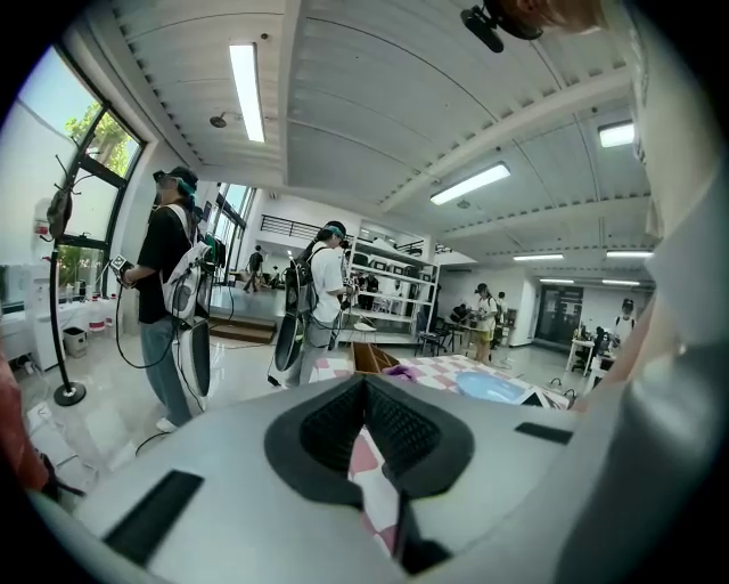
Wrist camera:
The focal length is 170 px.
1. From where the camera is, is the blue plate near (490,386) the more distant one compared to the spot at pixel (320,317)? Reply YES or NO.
NO
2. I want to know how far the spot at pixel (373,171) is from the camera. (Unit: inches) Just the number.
94
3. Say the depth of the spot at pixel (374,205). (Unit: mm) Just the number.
3381
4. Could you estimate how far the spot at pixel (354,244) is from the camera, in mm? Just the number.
2812
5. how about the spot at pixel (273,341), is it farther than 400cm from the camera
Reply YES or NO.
NO
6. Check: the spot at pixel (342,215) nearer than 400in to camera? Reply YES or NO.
YES
